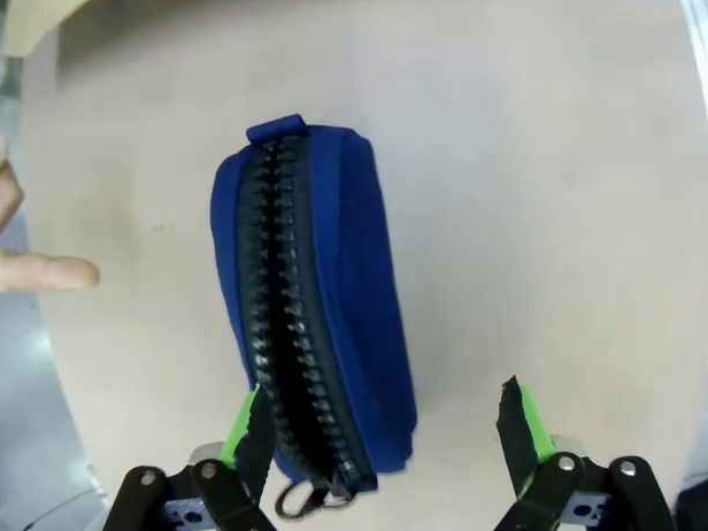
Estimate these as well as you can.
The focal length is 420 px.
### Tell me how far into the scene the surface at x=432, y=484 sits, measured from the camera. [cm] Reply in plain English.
The camera sees the surface at x=432, y=484 at a depth of 29.5 cm.

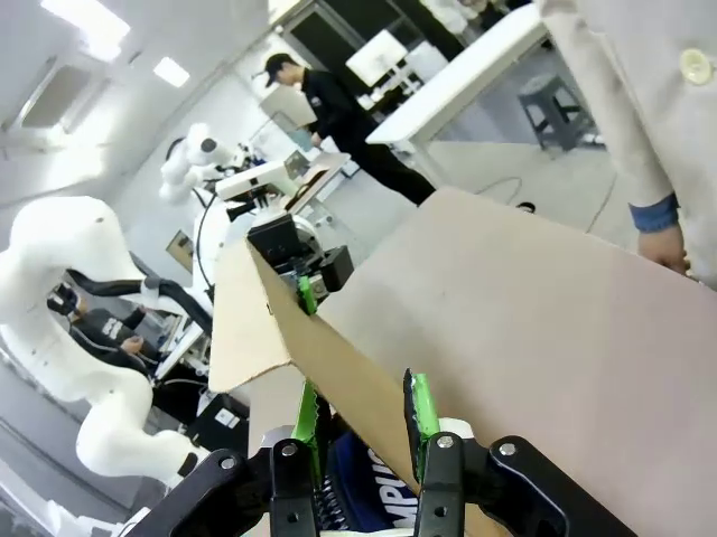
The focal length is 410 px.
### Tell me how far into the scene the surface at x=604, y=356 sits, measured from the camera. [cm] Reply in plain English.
The camera sees the surface at x=604, y=356 at a depth of 31.1 cm.

